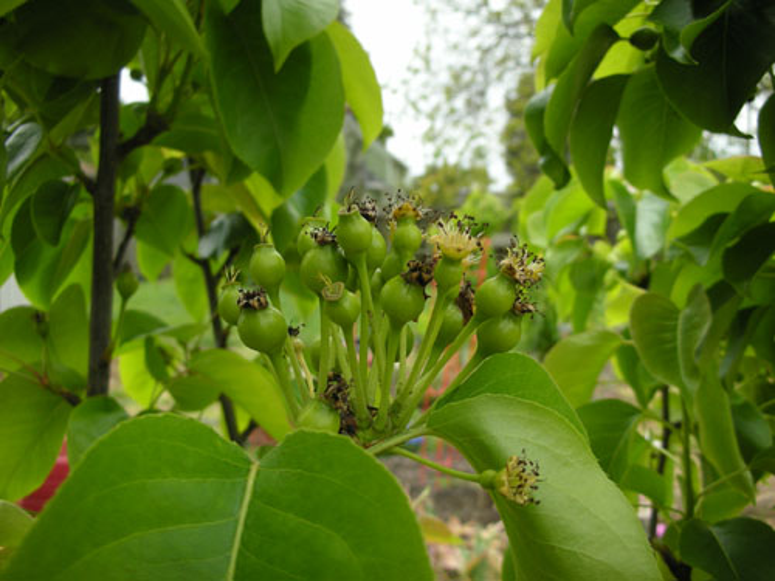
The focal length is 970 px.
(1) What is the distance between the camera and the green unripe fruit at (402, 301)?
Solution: about 22.1 cm
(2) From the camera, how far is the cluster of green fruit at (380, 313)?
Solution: about 24.1 cm
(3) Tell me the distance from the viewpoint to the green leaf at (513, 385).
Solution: about 21.9 cm
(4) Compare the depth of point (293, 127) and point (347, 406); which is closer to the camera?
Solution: point (347, 406)
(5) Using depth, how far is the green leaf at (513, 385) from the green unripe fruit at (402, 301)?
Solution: about 3.2 cm
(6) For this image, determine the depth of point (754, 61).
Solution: about 26.2 cm
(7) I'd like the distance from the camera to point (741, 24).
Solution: about 26.7 cm
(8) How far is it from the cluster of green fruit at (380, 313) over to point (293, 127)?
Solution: about 7.1 cm
